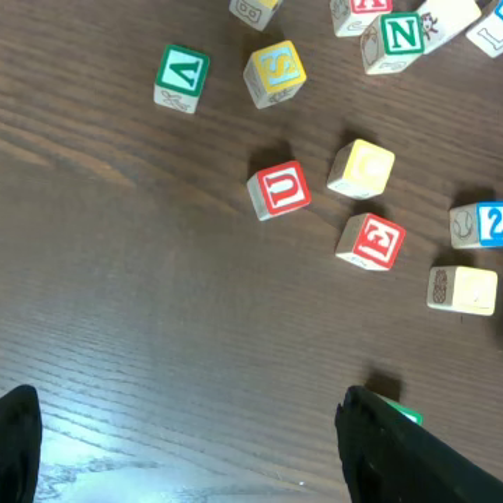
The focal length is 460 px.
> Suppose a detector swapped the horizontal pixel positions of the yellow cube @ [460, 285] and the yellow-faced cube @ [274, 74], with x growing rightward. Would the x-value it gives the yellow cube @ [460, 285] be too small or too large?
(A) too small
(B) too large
A
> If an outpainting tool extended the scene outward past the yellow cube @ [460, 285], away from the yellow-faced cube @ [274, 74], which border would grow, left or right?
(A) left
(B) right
B
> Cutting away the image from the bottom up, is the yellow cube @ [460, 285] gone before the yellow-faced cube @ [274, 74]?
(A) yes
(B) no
A
